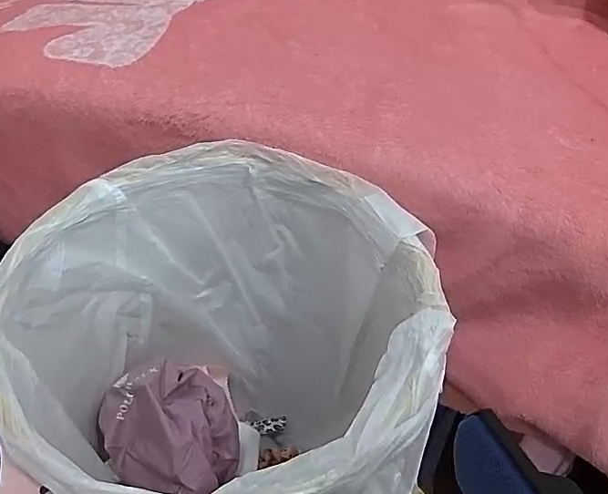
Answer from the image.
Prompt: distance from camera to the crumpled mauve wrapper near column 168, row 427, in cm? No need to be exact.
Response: The camera is 33 centimetres from the crumpled mauve wrapper near column 168, row 427.

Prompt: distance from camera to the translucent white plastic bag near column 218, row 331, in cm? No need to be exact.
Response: The camera is 45 centimetres from the translucent white plastic bag near column 218, row 331.

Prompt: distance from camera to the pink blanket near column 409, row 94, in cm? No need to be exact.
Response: The camera is 39 centimetres from the pink blanket near column 409, row 94.

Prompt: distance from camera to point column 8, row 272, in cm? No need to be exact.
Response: The camera is 28 centimetres from point column 8, row 272.

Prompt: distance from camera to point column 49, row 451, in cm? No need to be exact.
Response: The camera is 21 centimetres from point column 49, row 451.

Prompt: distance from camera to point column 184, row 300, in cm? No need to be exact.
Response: The camera is 42 centimetres from point column 184, row 300.

